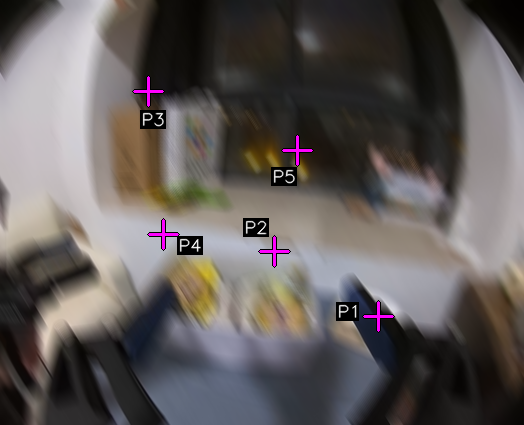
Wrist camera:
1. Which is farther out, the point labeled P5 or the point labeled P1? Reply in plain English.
The point labeled P5, it's more distant.
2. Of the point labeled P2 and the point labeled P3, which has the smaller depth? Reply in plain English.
The point labeled P2, it seems.
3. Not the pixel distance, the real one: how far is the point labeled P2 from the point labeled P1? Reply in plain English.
About 399 millimetres.
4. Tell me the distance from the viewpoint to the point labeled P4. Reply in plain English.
The camera is 574 millimetres from the point labeled P4.
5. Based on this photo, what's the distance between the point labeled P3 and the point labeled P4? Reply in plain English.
I get 915 millimetres.
